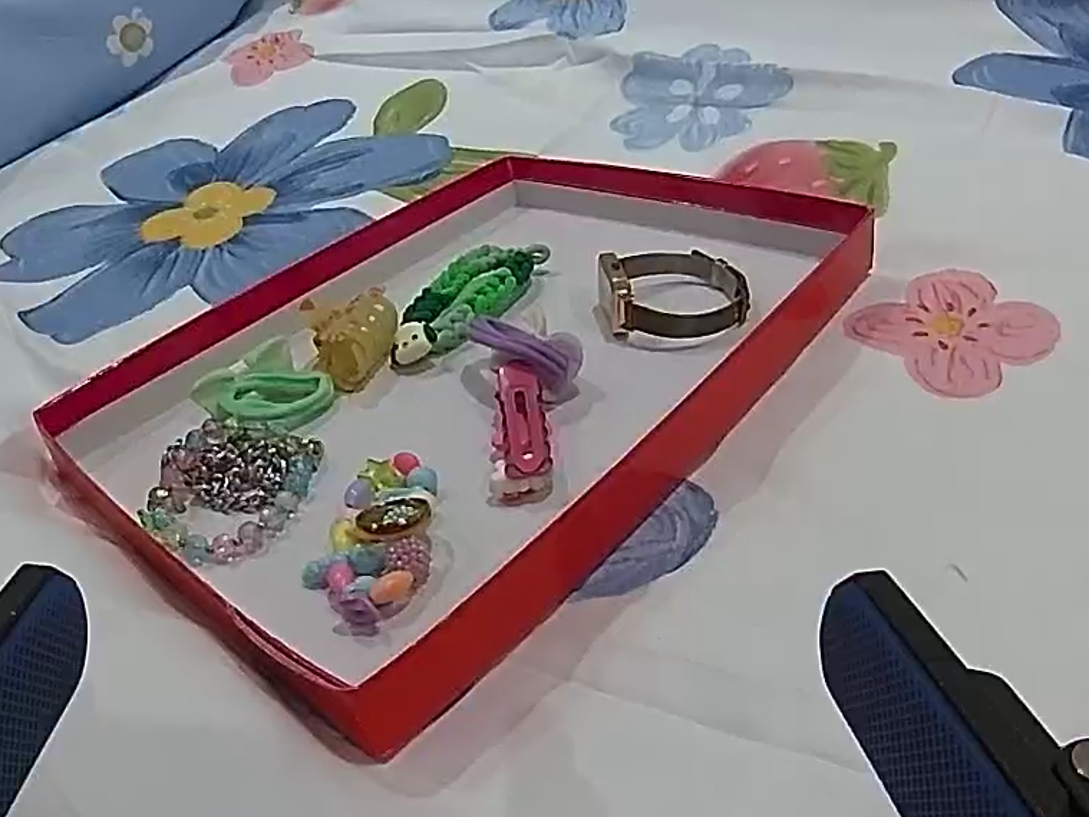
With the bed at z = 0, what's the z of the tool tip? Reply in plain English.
The drop is 81 mm.
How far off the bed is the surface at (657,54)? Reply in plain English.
It's 33 mm up.
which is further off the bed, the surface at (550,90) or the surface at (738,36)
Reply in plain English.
The surface at (738,36) is higher.
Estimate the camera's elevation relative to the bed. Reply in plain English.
The camera is at 177 mm.
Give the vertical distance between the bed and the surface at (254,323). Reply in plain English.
It's 0 mm up.
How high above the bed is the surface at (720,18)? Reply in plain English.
It's 50 mm up.
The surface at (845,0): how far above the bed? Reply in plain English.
It's 60 mm up.
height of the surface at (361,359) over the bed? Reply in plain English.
It's 0 mm up.
